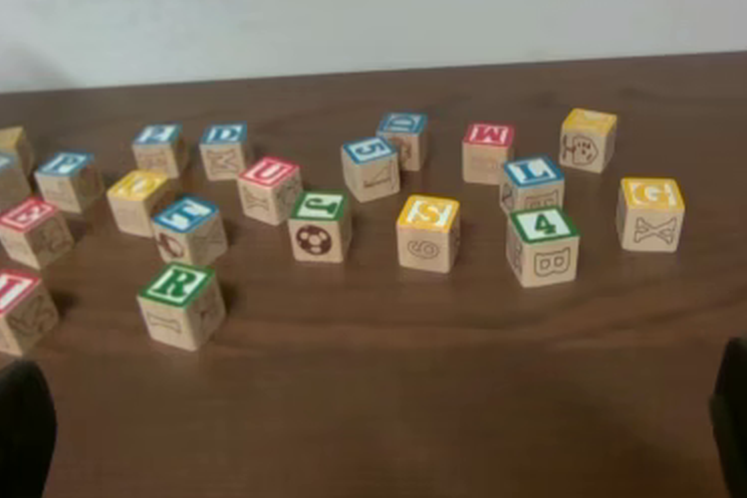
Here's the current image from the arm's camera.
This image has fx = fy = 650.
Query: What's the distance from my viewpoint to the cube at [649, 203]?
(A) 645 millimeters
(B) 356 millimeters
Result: (B)
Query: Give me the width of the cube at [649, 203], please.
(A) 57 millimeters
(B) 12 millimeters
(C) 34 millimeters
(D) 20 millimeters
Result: (C)
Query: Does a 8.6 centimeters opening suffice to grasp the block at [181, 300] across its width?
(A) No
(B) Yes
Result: (B)
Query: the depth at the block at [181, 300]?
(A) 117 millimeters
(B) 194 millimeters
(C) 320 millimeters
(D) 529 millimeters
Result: (C)
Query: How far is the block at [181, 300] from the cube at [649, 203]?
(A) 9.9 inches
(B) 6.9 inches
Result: (A)
